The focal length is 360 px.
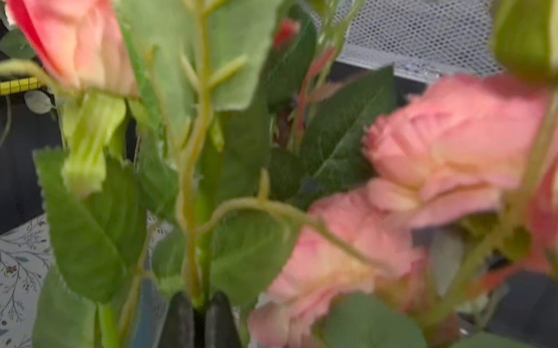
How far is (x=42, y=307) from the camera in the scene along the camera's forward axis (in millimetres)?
105

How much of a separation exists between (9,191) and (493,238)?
771mm

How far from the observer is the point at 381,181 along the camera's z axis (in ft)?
0.44

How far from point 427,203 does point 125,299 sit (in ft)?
0.32

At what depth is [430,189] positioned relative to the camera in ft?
0.38

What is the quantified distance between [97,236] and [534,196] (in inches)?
4.47

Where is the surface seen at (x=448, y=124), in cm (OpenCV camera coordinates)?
(4.8, -1.5, 11.7)

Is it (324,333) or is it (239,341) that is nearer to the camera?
(239,341)

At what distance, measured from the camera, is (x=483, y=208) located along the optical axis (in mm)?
107

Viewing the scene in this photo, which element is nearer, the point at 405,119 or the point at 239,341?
the point at 239,341

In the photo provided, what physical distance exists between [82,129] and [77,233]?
2.6 centimetres

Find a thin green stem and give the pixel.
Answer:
(204, 106)

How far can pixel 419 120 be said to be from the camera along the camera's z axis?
0.12m

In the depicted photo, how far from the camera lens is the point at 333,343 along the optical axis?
13.3 centimetres

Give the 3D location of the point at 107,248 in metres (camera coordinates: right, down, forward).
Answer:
(-0.050, 0.020, 0.100)

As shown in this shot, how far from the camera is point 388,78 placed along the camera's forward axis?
15.3 centimetres

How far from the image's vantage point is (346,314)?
0.13 m
